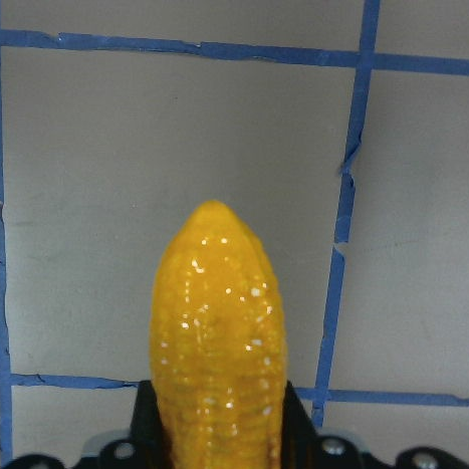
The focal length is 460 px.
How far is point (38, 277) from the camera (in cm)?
32.6
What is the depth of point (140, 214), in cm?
31.6
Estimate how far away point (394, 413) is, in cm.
35.2
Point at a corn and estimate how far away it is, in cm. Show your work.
Location: (219, 348)
Endpoints: (150, 341), (284, 341)
Size in the image = 284 - 150 = 134 px
Actual size ≈ 3.7 cm
Distance from the camera = focal length · actual size / size in the image = 460 · 3.7 / 134 = 12.7 cm
